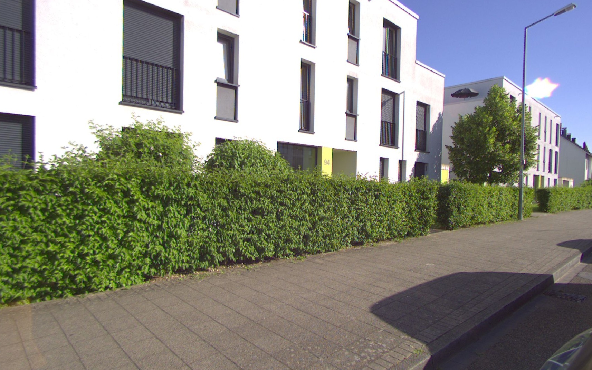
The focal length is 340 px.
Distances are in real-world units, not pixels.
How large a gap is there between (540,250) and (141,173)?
8.53 m

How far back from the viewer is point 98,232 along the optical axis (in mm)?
4102

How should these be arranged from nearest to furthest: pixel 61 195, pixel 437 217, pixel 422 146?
pixel 61 195 → pixel 437 217 → pixel 422 146

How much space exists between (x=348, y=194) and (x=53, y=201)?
521 centimetres

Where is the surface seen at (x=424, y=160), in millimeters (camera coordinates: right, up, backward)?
(6458, 1170, -17545)

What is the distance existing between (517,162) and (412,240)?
37.2 feet

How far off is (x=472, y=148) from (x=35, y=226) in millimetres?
17861

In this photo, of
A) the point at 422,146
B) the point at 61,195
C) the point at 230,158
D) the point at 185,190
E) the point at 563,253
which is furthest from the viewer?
the point at 422,146

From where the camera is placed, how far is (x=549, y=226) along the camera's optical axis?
1286 centimetres

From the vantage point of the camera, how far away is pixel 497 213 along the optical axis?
14.1 metres

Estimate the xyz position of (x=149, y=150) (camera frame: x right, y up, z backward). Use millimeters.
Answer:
(-2384, 541, -5487)

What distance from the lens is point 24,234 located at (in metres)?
3.67

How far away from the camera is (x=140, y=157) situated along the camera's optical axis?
14.5ft

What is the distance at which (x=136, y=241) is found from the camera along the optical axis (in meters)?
4.29

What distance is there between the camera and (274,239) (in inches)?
236

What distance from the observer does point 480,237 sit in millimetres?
9396

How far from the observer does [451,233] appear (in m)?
9.89

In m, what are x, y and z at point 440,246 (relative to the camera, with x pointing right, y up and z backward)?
(3.28, -1.34, -7.89)

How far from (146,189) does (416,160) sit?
14367mm

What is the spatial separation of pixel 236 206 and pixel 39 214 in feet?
8.33

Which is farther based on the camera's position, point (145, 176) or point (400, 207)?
point (400, 207)

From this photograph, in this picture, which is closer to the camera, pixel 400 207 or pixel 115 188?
pixel 115 188

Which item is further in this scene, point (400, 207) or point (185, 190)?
point (400, 207)
